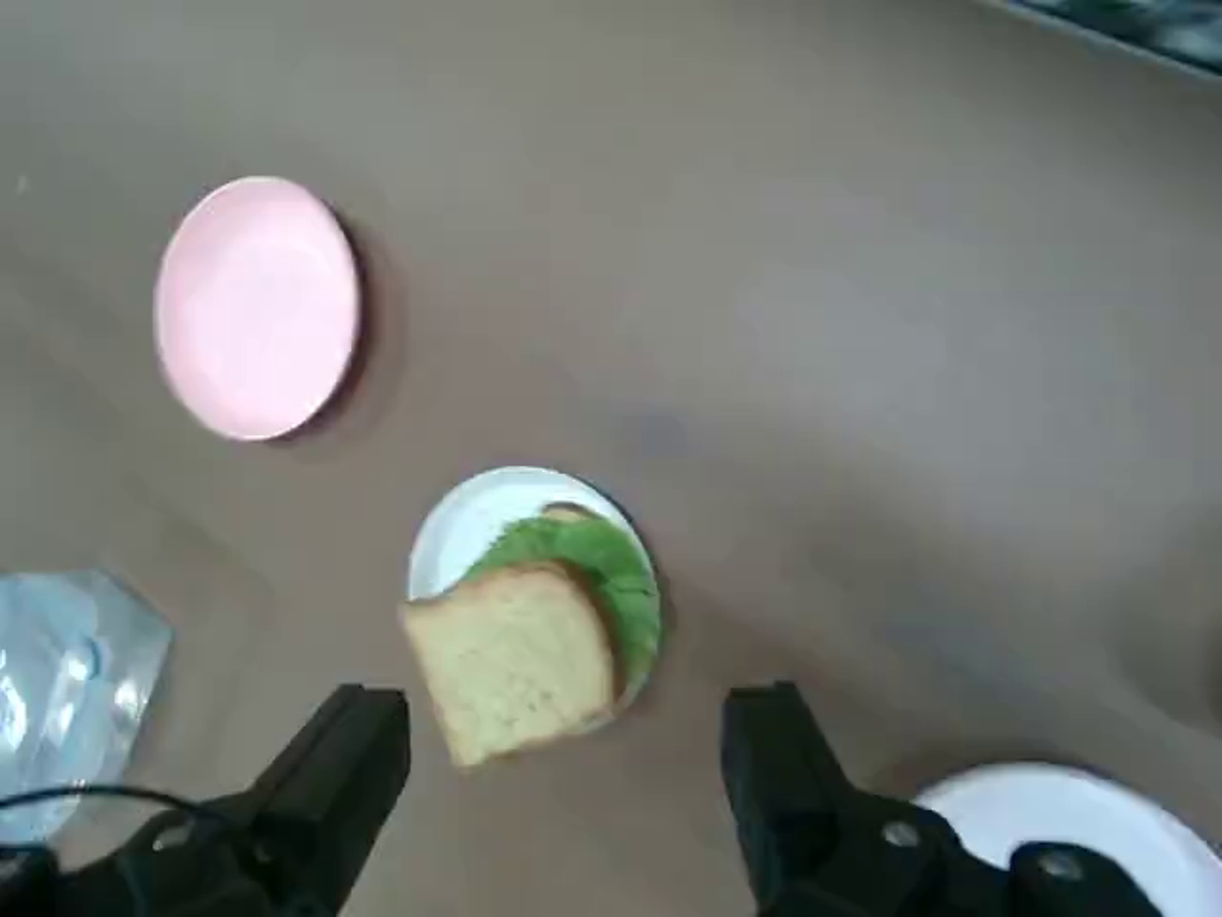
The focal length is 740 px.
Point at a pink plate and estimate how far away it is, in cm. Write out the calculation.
Position in the image: (256, 285)
Opposite edges: (256, 178), (256, 438)
Apparent size = 438 - 178 = 260 px
Physical size ≈ 19.8 cm
Depth = focal length · physical size / apparent size = 740 · 19.8 / 260 = 56.4 cm
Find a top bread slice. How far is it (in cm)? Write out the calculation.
Position in the image: (516, 654)
Opposite edges: (485, 574), (547, 743)
Apparent size = √((547 - 485)² + (743 - 574)²) = 180 px
Physical size ≈ 10.8 cm
Depth = focal length · physical size / apparent size = 740 · 10.8 / 180 = 44.4 cm
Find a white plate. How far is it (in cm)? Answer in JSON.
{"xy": [1003, 807], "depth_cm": 41.2}
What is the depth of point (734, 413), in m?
0.463
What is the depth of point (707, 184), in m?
0.464
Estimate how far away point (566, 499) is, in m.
0.493
